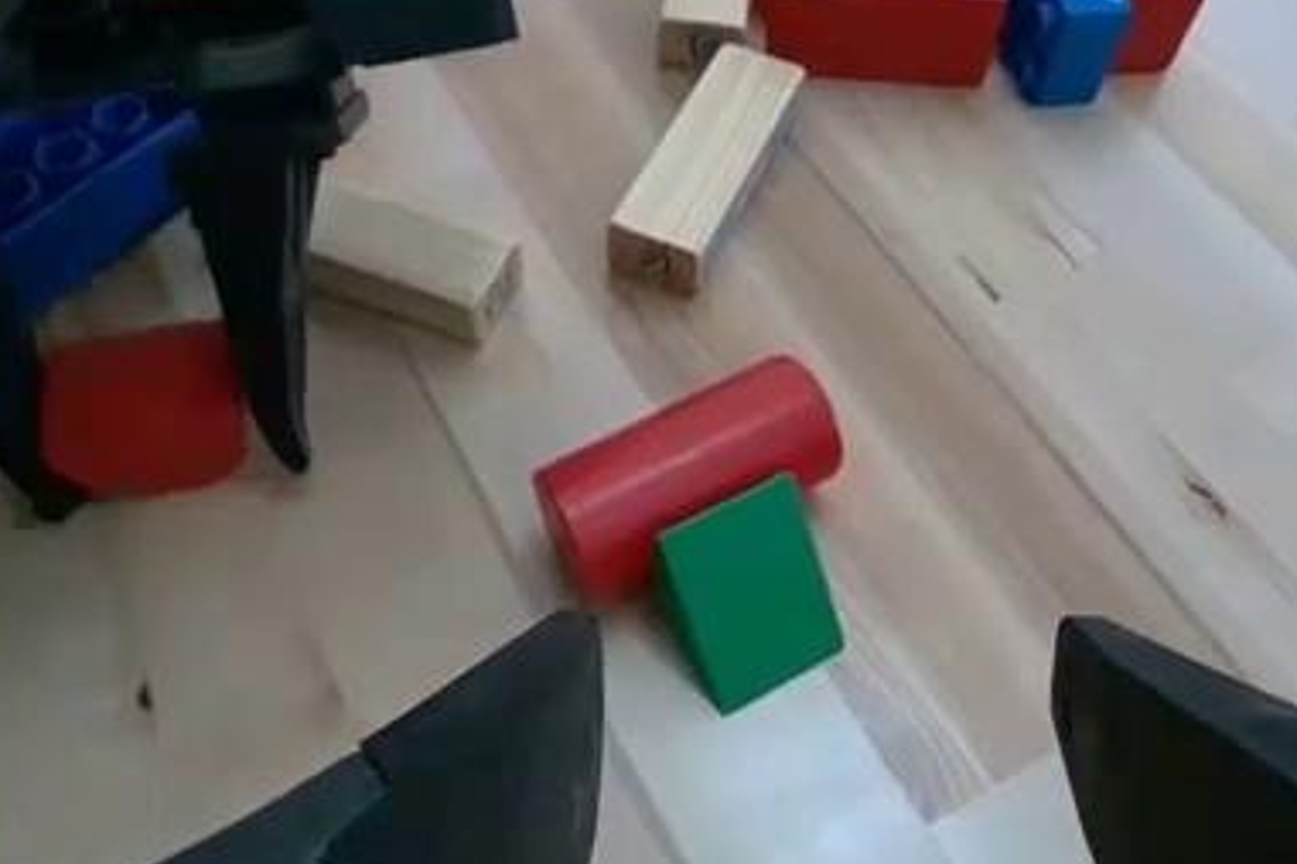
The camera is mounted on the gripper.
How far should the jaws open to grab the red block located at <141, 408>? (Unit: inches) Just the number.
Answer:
1.5
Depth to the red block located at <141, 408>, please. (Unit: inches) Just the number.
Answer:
8.9
